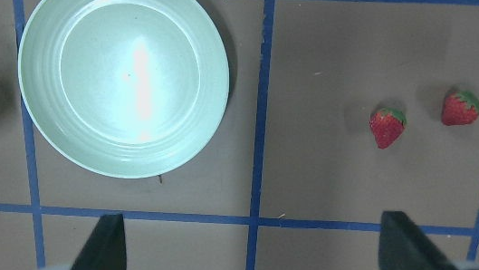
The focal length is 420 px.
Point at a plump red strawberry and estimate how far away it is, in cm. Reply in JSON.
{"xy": [387, 122], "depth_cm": 39.4}
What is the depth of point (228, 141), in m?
0.434
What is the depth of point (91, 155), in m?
0.424
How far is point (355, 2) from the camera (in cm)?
39.0
